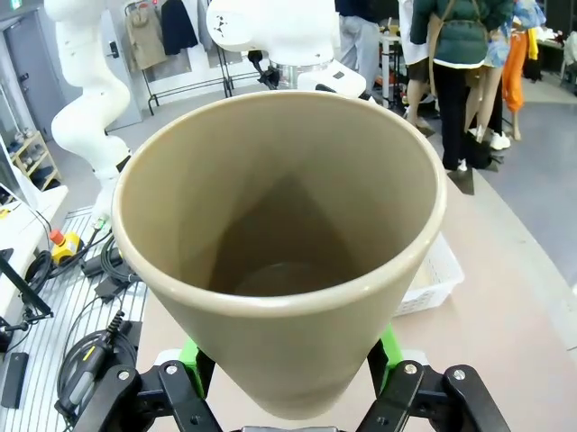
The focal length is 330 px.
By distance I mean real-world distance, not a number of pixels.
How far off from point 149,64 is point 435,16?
3.04 metres

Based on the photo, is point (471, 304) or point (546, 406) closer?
point (546, 406)

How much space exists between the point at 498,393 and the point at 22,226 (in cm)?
130.7

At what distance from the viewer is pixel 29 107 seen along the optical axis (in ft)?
10.91

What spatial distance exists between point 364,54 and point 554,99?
9.166 feet

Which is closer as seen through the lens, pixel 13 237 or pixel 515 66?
pixel 13 237

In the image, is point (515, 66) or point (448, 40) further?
point (515, 66)

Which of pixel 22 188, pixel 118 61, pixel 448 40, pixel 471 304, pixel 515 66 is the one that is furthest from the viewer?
pixel 118 61

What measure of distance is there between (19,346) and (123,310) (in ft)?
1.11

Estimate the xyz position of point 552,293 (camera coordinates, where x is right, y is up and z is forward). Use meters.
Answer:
(1.301, -0.331, 1.243)

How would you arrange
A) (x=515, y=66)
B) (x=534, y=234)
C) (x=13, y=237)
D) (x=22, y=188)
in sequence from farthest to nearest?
(x=515, y=66), (x=534, y=234), (x=13, y=237), (x=22, y=188)

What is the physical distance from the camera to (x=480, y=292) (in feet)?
1.37

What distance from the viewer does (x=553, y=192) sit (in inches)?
69.80

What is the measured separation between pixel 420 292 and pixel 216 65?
3.90m

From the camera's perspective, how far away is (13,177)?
25.08 inches

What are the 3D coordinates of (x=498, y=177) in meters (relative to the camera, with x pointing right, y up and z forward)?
(1.445, 0.346, 1.960)

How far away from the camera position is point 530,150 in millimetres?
2174

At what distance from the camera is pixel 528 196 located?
5.850 ft

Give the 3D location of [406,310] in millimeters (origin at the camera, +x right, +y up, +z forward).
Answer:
(152, -110, 405)

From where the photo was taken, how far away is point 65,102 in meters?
3.36

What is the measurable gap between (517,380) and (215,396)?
1.247 feet

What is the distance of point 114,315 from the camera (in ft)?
2.11

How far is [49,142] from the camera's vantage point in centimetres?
380.8
